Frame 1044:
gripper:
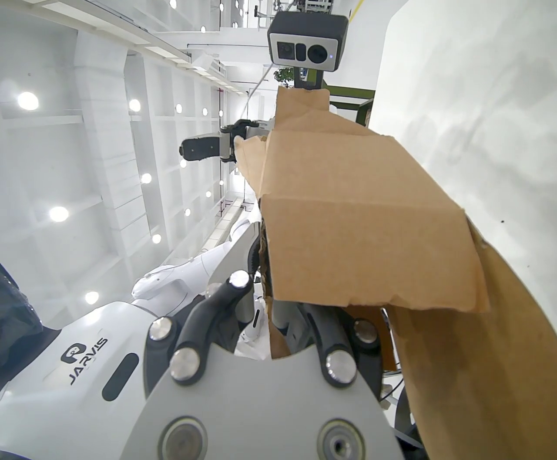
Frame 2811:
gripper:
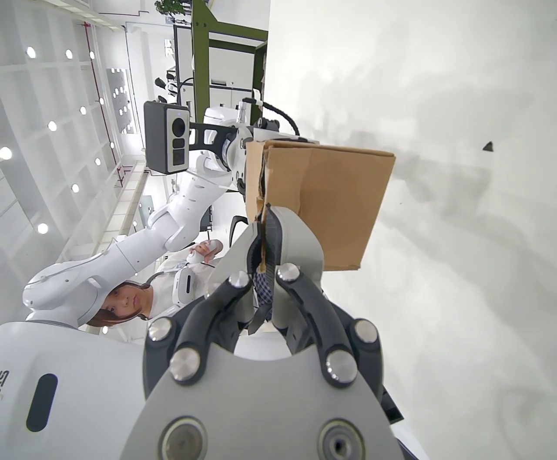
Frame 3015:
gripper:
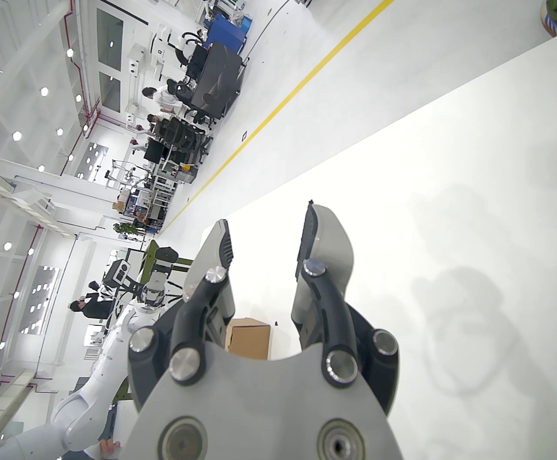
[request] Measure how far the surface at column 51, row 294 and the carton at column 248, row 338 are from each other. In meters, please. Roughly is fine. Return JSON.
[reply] {"estimate_m": 7.3}
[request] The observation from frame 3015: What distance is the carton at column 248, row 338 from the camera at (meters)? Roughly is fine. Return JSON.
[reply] {"estimate_m": 0.4}
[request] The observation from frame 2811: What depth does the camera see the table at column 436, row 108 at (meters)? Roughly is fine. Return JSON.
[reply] {"estimate_m": 0.2}
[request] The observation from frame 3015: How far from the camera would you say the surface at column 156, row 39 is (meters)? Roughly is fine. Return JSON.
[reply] {"estimate_m": 4.2}
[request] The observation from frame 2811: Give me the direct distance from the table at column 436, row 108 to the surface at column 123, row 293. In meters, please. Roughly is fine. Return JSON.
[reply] {"estimate_m": 0.9}
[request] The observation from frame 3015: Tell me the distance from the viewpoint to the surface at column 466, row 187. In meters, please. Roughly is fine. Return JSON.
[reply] {"estimate_m": 0.2}
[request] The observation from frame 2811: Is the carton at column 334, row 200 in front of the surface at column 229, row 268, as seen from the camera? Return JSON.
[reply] {"estimate": false}
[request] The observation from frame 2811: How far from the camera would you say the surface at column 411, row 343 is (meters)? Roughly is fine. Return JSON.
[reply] {"estimate_m": 0.2}
